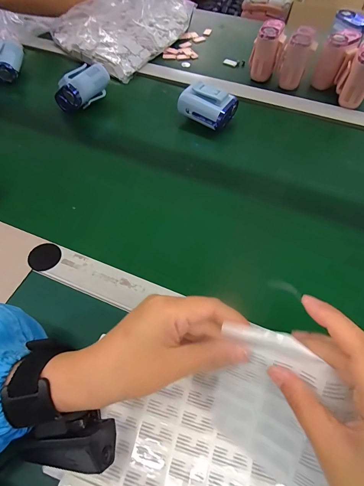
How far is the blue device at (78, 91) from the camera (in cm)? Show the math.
Endpoints: (56, 102), (107, 71)
Real size ≈ 10.1 cm
Apparent size = √((107 - 56)² + (102 - 71)²) = 60 px
Focal length ≈ 300 px
Depth = focal length × real size / apparent size = 300 × 10.1 / 60 = 50.5 cm
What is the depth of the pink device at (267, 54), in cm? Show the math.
Endpoints: (278, 19), (254, 81)
Real size ≈ 12.4 cm
Apparent size = √((278 - 254)² + (81 - 19)²) = 66 px
Depth = focal length × real size / apparent size = 300 × 12.4 / 66 = 56.4 cm
